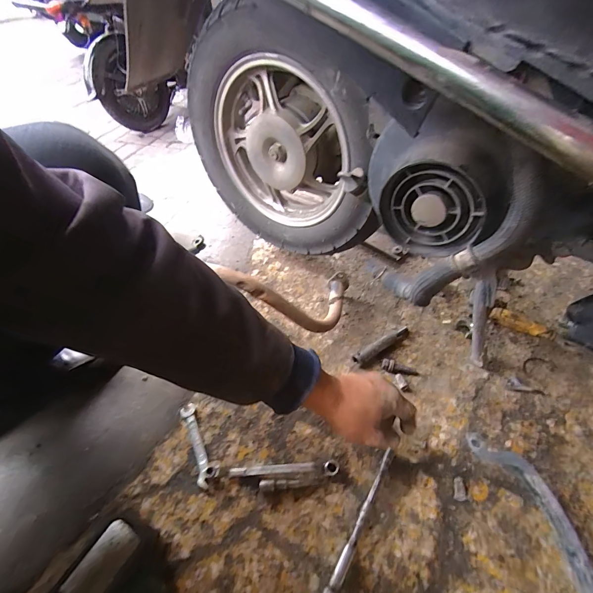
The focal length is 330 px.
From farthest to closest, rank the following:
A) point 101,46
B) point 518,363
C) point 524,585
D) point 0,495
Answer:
point 101,46 → point 518,363 → point 0,495 → point 524,585

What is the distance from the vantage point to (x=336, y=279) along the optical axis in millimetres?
598

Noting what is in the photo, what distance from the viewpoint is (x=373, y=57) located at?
196 millimetres

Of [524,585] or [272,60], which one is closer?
[524,585]

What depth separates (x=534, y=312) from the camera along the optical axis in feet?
1.97

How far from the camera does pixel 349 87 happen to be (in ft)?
1.33

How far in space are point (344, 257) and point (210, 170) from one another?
12.93 inches

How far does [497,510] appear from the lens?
39.1 centimetres

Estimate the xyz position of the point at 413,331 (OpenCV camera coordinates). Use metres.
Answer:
(0.204, 0.062, 0.574)

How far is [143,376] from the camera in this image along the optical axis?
0.52 m

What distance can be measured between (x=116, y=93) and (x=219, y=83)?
1.43m

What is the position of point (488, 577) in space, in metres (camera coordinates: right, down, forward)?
(0.205, 0.300, 0.350)

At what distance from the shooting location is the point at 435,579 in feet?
1.15

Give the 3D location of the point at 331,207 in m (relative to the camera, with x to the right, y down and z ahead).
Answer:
(0.060, -0.152, 0.559)

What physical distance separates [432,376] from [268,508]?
0.996 feet

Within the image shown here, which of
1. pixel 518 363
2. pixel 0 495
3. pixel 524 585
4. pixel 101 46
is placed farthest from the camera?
pixel 101 46

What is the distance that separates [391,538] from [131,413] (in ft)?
1.25

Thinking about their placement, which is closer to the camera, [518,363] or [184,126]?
[518,363]

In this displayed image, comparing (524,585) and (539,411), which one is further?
(539,411)

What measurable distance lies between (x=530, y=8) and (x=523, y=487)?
0.48 meters

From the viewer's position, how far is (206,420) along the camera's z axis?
47.1 cm

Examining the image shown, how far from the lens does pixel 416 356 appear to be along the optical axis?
53.9 cm

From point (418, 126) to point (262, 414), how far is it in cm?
40.2
